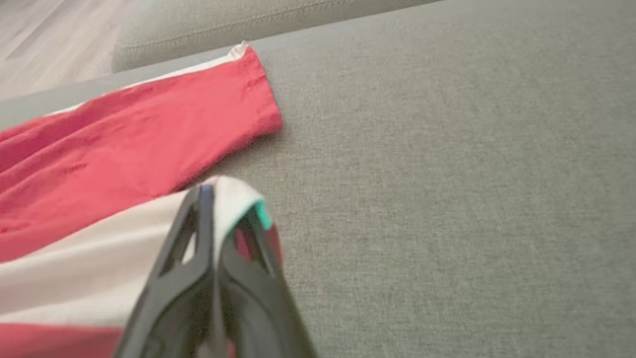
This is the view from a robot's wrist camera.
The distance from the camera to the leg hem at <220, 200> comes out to 96 mm.
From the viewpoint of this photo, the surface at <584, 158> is 264 mm away.
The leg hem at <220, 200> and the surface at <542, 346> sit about 157 mm from each other.
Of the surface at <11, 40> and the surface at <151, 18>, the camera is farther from the surface at <11, 40>.
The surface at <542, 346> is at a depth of 202 mm.
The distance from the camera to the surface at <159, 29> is 618 mm.
